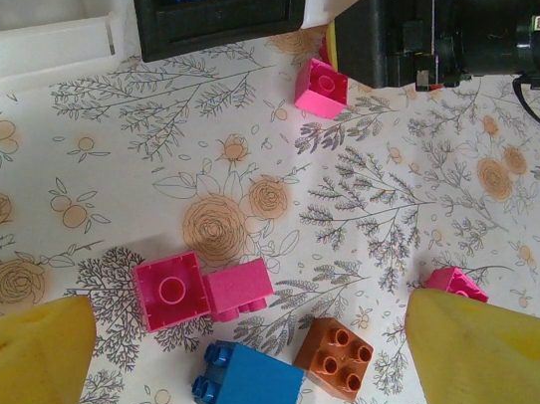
1. Assuming identical actual sizes, which would cover fewer pixels: the blue brick @ (242, 378) or the magenta brick @ (322, 88)?
The magenta brick.
2. Would pushing the magenta brick @ (322, 88) toward the gripper mean moving it rightward in the camera's view?
No.
3. Suppose a radar at the camera lens pinged once. Would the echo off the blue brick @ (242, 378) arrive after the echo off the magenta brick @ (322, 88)?
No.
4. Turned upside down, would this picture show the magenta brick @ (322, 88) on the gripper's left?
Yes.
